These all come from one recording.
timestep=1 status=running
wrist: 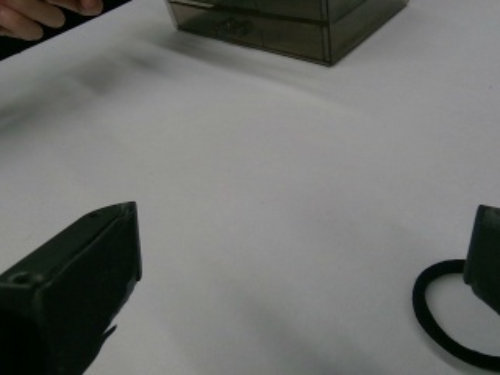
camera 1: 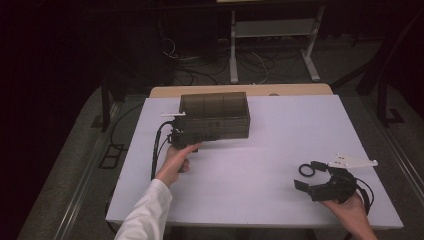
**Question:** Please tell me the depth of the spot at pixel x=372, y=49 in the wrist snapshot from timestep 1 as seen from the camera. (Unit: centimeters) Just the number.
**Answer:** 28.8

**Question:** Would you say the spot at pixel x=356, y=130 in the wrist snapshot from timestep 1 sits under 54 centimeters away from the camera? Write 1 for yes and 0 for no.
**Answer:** 1

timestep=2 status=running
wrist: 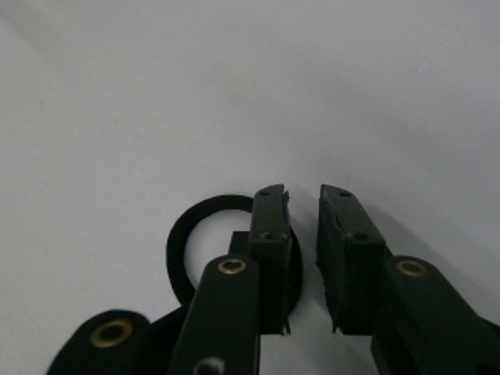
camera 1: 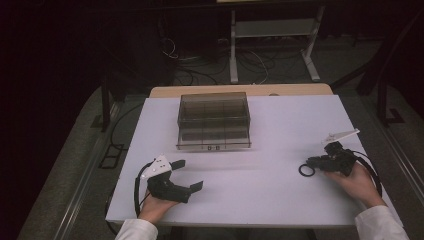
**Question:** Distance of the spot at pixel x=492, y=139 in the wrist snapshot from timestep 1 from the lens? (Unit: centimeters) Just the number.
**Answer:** 18.9

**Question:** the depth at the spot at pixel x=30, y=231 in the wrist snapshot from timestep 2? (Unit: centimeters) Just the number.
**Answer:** 13.6

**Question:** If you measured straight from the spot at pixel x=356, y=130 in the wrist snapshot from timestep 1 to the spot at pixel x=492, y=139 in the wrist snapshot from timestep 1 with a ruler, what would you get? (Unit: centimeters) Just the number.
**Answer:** 7.8

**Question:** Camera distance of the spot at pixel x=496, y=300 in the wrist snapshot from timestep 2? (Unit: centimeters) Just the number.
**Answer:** 9.5

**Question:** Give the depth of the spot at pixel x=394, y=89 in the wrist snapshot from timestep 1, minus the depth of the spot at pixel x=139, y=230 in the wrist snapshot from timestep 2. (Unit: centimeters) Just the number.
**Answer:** 11.7

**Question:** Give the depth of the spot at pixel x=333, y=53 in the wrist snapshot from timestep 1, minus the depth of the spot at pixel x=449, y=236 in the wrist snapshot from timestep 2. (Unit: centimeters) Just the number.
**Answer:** 17.6

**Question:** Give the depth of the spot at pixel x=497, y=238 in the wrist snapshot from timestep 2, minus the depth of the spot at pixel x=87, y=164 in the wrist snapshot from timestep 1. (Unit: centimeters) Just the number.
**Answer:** -17.7

